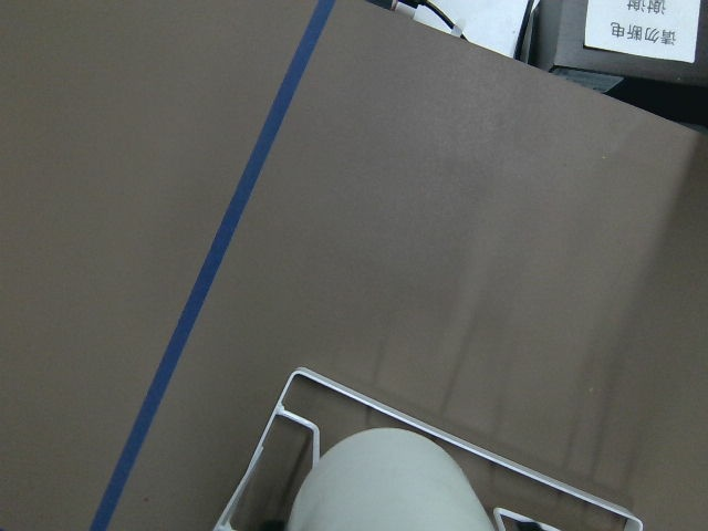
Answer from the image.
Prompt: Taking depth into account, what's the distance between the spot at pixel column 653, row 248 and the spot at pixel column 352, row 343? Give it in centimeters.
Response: 19.9

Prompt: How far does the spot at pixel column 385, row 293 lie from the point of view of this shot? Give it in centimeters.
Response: 32.2

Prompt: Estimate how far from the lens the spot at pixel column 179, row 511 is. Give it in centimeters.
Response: 31.7

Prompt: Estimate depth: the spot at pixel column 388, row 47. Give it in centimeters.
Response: 32.8

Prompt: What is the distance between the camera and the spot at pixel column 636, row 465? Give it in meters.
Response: 0.318

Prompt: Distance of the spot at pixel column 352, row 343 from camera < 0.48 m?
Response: yes

